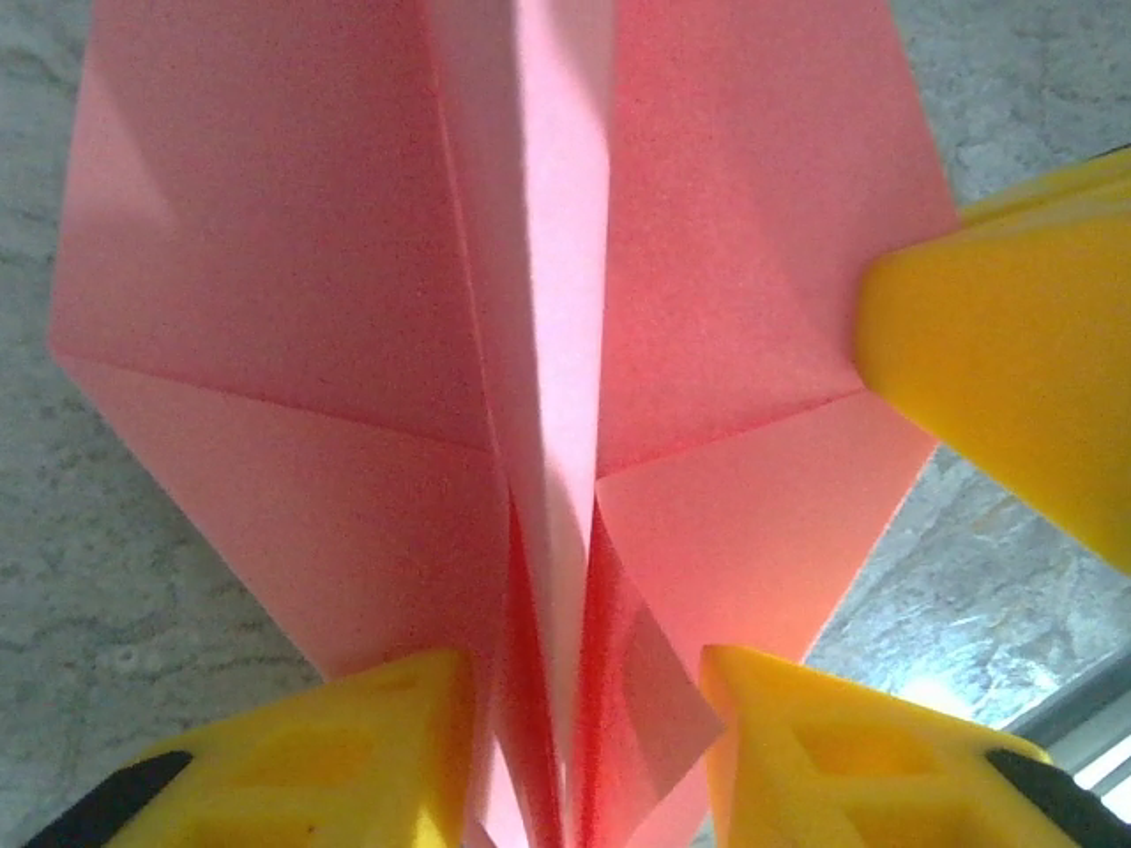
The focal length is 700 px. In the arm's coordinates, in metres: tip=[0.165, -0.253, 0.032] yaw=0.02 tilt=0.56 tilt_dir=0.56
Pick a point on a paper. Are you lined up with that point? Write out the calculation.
Paper: pixel (456, 299)
Where the gripper would land: (583, 685)
Error right in the picture: about -0.015 m
Error up in the picture: about 0.050 m
Picture right, in the arm's axes = (cos(yaw), sin(yaw)) = (cos(0.02), sin(0.02)) = (1.000, 0.020)
Picture up, in the arm's axes = (-sin(yaw), cos(yaw)) = (-0.020, 1.000)
Move = error right * picture right + error up * picture up = -0.015 * (1.000, 0.020) + 0.050 * (-0.020, 1.000) = (-0.016, 0.050) m
Target = tip + move = (0.165, -0.253) + (-0.016, 0.050) = (0.149, -0.203) m
Length of the move = sqrt((-0.016)^2 + 0.050^2) = 0.052 m
Lined up (within 0.02 m)? 0.052 >= 0.02, so no
